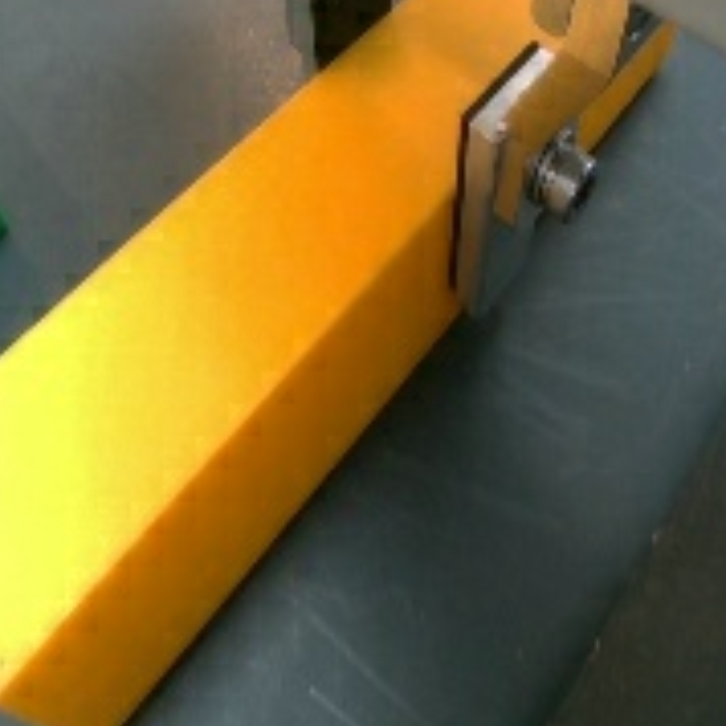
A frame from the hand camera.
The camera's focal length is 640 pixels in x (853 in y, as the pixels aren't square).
(1) How far off is the point at 348,83 from the point at 189,373? Use centimetres. Reply in plain English.
Solution: Roughly 5.5 cm.
(2) What depth does the camera see the point at 14,462 at? Use centimetres. Reply in plain English.
Solution: 9.4 cm, roughly.
(3) How far does the point at 446,189 lie from the point of view of this shot? Use centimetres. Reply in plain English.
Solution: Close to 11.2 cm.
(4) please estimate depth for the point at 312,695
Use centimetres. Reply in plain English.
Solution: Roughly 12.2 cm from the viewpoint.
(5) Which is nearer in depth, the point at 230,352 or the point at 348,83? Reply in plain English.
Solution: The point at 230,352.
(6) What's the camera's distance to the point at 430,250? Use centimetres. Reply in plain English.
Solution: Roughly 11.5 cm.
